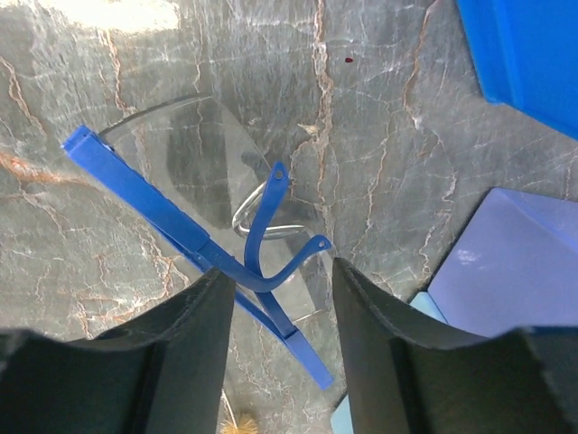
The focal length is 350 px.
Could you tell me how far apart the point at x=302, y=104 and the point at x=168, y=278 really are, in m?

The real-world distance between the point at x=302, y=104 and the point at x=168, y=278 is approximately 0.104 meters.

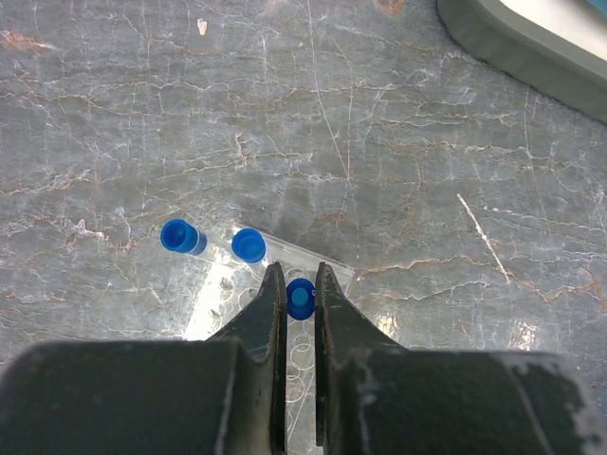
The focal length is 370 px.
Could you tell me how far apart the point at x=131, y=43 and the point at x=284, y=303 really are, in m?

The real-world distance between the point at x=131, y=43 and the point at x=284, y=303 is approximately 0.218 meters.

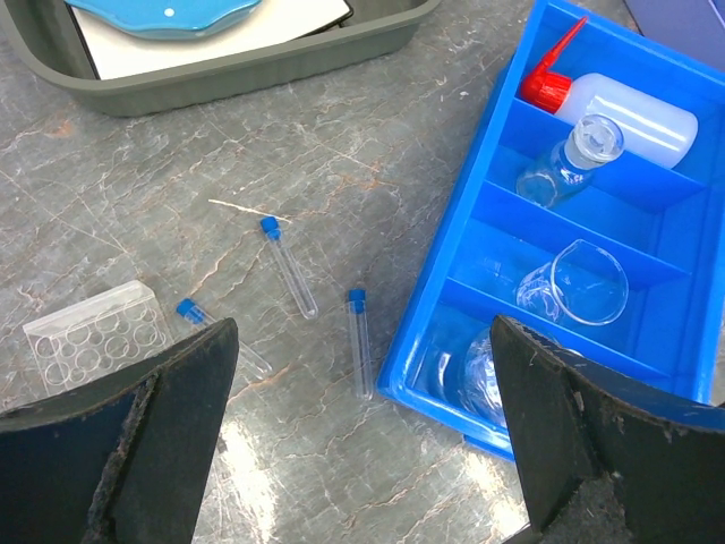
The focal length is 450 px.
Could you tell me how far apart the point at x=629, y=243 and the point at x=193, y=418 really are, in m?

The real-world distance between the point at x=629, y=243 and the point at x=193, y=418 is approximately 0.406 meters.

